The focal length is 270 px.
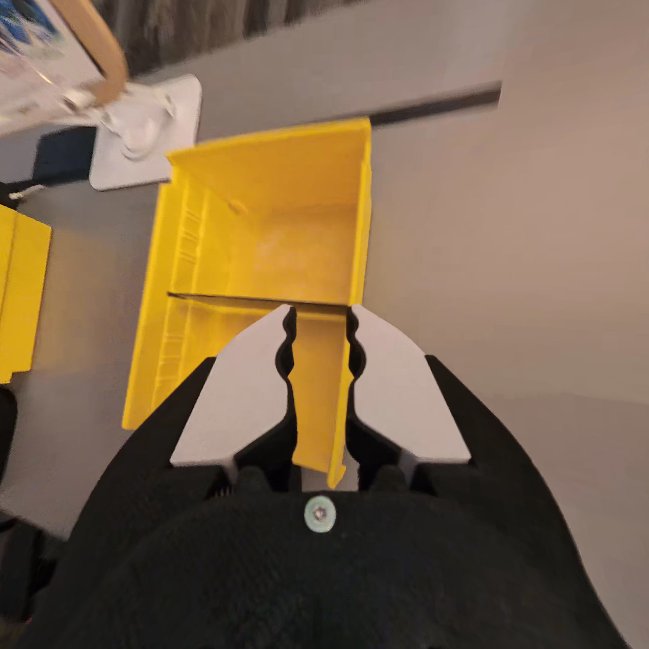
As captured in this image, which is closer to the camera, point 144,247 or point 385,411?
point 385,411

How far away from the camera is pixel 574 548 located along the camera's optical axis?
0.05 m

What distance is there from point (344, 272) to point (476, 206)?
0.492 ft

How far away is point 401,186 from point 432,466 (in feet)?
1.03

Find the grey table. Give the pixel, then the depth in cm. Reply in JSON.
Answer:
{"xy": [491, 245], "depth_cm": 27.1}

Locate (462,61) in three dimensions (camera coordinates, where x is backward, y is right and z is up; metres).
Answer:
(-0.301, 0.152, 0.291)

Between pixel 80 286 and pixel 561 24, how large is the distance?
2.370 feet

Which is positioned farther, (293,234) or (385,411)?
(293,234)

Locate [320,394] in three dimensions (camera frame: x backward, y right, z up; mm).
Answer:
(-306, -4, -79)

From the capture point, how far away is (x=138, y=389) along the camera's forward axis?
268 mm

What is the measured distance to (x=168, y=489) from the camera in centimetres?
5.8

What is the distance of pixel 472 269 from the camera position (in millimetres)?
275

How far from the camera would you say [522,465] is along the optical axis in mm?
62

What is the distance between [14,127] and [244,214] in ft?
0.90

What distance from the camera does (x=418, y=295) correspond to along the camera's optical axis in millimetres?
288

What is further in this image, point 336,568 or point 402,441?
point 402,441

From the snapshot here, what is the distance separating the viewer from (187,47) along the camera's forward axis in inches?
60.18

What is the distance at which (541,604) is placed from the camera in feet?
0.13
